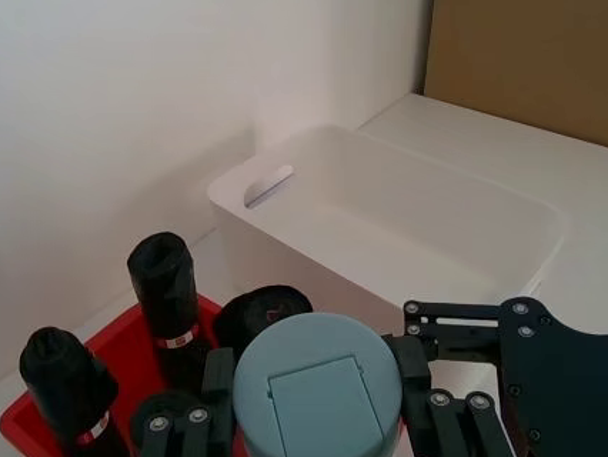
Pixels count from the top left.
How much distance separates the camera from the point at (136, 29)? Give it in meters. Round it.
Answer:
0.49 m
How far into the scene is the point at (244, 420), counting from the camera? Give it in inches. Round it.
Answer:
7 in
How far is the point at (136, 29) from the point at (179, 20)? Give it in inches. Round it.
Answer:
2 in
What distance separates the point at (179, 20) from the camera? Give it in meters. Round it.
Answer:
0.52 m
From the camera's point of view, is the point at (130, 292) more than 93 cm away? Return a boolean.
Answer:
false
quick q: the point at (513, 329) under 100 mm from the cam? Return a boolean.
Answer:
false
